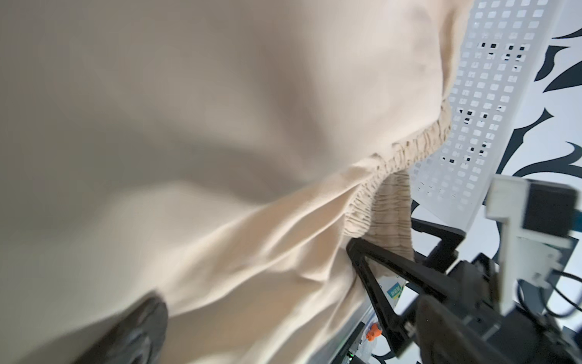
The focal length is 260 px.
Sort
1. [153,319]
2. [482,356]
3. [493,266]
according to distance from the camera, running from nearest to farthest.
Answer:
[482,356] < [153,319] < [493,266]

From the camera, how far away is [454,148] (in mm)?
324

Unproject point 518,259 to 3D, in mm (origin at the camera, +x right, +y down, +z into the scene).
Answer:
(159, 50, 186)

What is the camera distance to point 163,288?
0.096 meters

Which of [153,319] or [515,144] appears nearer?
[153,319]

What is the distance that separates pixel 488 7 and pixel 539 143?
38.2cm

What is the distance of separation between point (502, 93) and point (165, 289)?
359 mm

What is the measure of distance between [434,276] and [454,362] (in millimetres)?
117

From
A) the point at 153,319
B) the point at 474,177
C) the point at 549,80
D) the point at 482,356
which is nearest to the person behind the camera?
the point at 482,356

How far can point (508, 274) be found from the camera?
0.185 metres

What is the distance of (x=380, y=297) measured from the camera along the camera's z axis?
207mm

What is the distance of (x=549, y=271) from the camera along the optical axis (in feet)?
0.615

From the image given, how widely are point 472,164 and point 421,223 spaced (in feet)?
0.334

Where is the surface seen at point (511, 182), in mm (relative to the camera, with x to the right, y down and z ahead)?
(155, 0, 185)

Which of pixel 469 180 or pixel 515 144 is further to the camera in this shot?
pixel 515 144

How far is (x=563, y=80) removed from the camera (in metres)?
0.504

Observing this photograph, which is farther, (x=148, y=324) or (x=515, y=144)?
(x=515, y=144)

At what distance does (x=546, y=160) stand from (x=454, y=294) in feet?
1.813

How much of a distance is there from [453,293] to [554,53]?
616 millimetres

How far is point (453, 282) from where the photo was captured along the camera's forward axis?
17.9cm

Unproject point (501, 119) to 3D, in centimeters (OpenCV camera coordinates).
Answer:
(23.0, -6.5, 28.4)

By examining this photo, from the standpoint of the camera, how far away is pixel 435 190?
346 mm

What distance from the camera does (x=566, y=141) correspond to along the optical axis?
509mm
